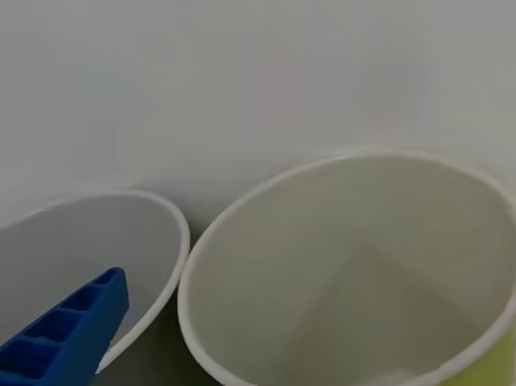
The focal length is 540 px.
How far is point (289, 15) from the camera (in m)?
0.364
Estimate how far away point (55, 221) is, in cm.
43.5
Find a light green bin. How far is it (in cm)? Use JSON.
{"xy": [377, 338], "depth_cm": 47.5}
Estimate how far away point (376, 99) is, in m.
0.389
